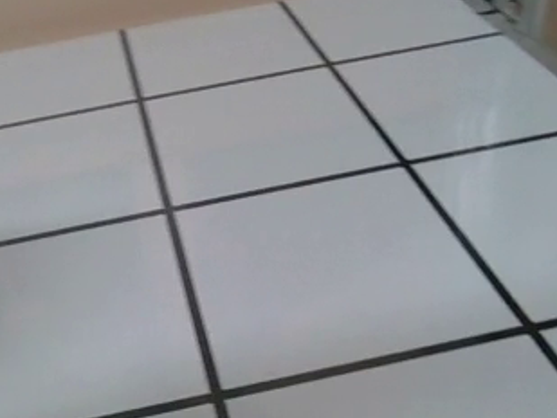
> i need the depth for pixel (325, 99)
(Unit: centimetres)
35.5 cm from the camera.
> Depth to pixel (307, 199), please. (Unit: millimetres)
Depth: 289 mm.
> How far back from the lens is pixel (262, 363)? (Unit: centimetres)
It's roughly 21.9 cm from the lens.
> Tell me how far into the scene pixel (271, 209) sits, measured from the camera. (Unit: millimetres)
285 mm from the camera.
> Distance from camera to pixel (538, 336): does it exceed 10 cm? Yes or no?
Yes.
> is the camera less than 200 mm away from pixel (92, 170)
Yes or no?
No.
